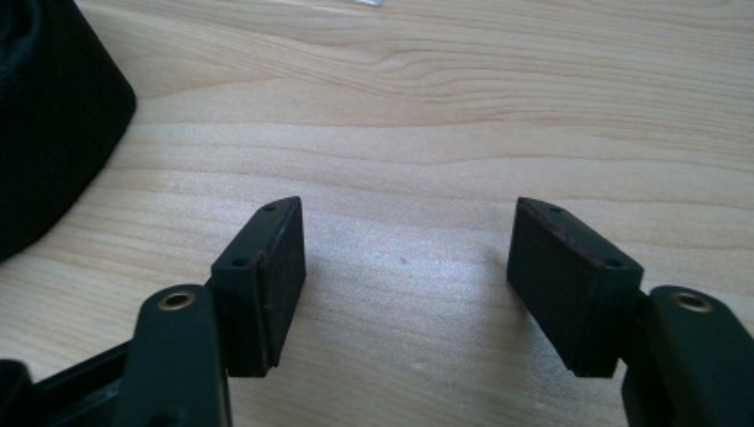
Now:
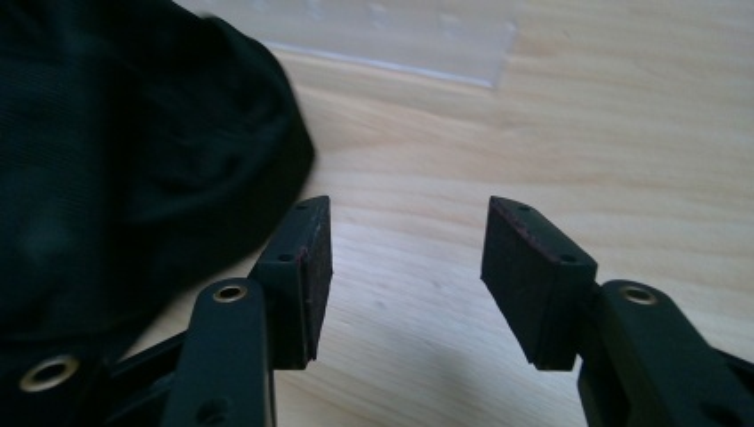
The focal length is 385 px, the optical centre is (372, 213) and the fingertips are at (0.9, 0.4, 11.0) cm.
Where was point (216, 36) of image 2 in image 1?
out of view
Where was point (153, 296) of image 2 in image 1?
out of view
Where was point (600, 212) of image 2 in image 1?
[500, 158]
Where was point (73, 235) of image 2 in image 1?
out of view
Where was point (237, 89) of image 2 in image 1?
out of view
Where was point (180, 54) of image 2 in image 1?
out of view
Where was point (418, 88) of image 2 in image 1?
[282, 8]
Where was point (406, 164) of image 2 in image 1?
[259, 108]
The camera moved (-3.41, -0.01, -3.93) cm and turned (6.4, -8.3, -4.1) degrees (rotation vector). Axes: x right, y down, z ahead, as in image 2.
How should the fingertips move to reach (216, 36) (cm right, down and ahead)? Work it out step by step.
Match in image 1: out of view, so can't triangulate
Depth by eye ~ 15.6 cm
Right of the camera ~ -6.4 cm
Down from the camera ~ -7.3 cm
From the fingertips = (right, down, depth) - fingertips = (-6.4, -7.3, 15.6) - (0.9, 0.4, 11.0) = (-7.3, -7.7, 4.6) cm
Would the fingertips close on that exact spot? no
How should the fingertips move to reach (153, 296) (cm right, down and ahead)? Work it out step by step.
Match in image 1: out of view, so can't triangulate
Depth by eye ~ 14.8 cm
Right of the camera = (x - centre x) * depth / focal length = (153 - 372) * 14.8 / 385 = -8.4 cm
Down from the camera = (y - centre y) * depth / focal length = (296 - 213) * 14.8 / 385 = 3.2 cm
From the fingertips = (right, down, depth) - fingertips = (-8.4, 3.2, 14.8) - (0.9, 0.4, 11.0) = (-9.3, 2.8, 3.8) cm
Would the fingertips close on that exact spot? no
